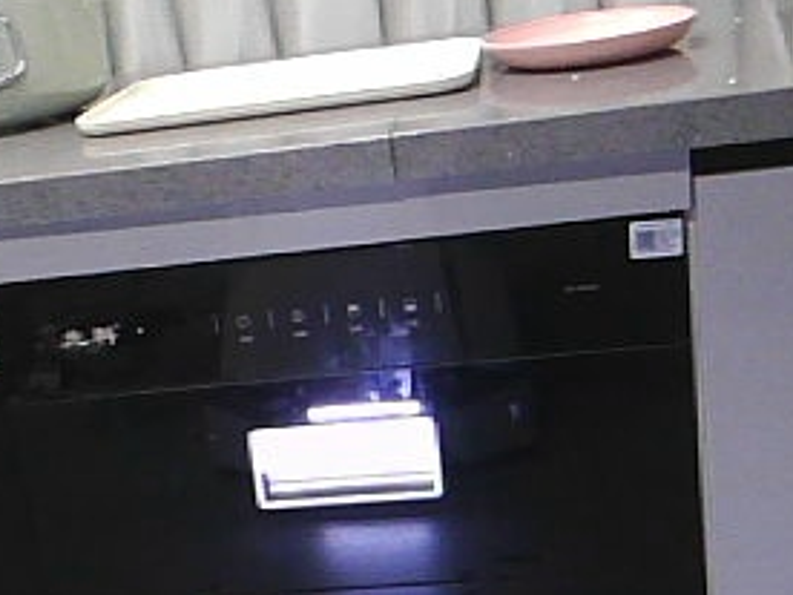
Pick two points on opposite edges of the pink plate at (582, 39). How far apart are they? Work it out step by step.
Actual size ≈ 17.8 cm
Endpoints: (487, 53), (689, 24)
Apparent size = √((689 − 487)² + (53 − 24)²) = 204 px
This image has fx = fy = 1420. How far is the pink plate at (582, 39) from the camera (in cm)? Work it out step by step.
Depth = focal length × actual size / apparent size = 1420 × 17.8 / 204 = 123.9 cm
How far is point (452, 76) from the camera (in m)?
1.260
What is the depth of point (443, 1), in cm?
169.8
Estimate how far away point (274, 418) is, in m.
1.229
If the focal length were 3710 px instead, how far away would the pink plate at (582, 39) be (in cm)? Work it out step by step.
Depth = focal length × actual size / apparent size = 3710 × 17.8 / 204 = 323.7 cm
